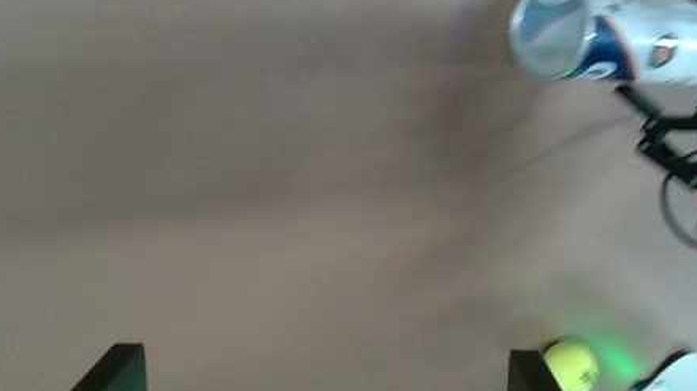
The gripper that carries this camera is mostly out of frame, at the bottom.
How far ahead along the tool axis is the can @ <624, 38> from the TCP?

around 12.2 inches

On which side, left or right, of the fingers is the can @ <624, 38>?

right

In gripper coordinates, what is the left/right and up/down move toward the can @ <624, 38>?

right by 8.1 inches; up by 4.7 inches

